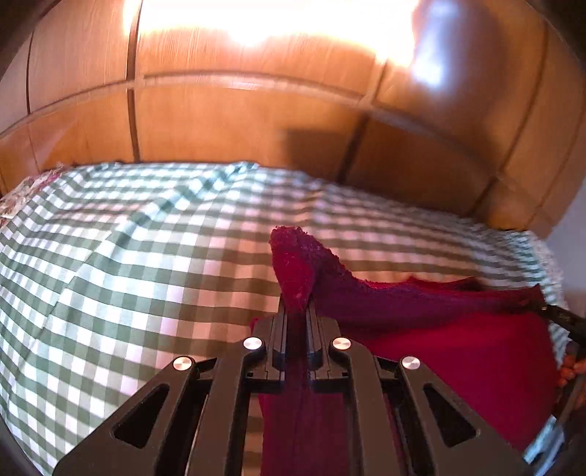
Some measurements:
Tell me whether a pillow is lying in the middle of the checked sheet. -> No, there isn't one.
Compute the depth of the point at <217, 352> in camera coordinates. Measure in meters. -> 0.147 meters
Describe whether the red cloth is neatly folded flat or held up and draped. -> The red cloth is held up and draped, not folded flat.
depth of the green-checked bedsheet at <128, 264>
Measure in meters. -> 0.171 meters
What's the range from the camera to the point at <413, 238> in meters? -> 0.275 meters
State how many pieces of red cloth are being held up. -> There is one piece of red cloth being held up.
